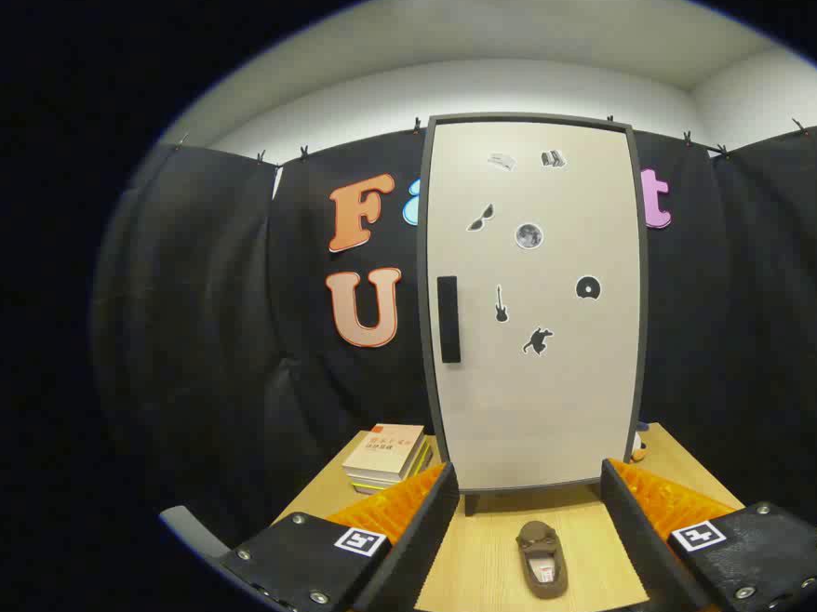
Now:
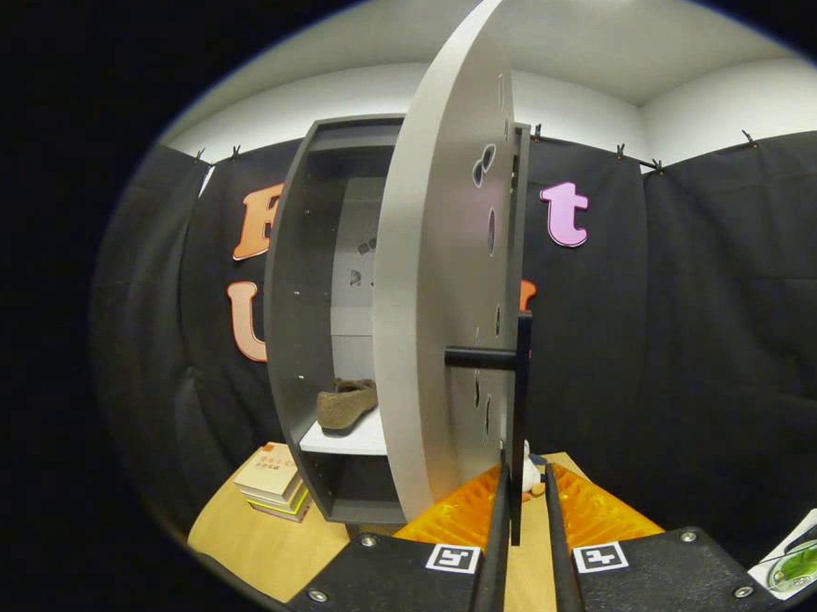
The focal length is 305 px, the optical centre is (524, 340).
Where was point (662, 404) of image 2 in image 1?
[748, 374]
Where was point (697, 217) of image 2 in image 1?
[766, 199]
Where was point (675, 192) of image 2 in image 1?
[743, 176]
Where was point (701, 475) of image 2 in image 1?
[779, 443]
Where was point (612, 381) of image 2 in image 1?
[704, 354]
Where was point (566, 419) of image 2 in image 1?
[659, 389]
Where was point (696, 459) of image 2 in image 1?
[776, 426]
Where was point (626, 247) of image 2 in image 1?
[708, 229]
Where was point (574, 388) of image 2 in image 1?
[671, 360]
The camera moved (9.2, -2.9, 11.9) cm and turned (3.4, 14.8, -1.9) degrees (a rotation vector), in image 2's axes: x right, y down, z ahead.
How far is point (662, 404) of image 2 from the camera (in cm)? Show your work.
Same point in image 1: (748, 374)
Lens distortion: too large to triangulate
Estimated depth ≈ 107.0 cm
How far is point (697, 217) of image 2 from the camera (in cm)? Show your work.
Same point in image 1: (766, 199)
Lens distortion: too large to triangulate
Estimated depth ≈ 92.5 cm
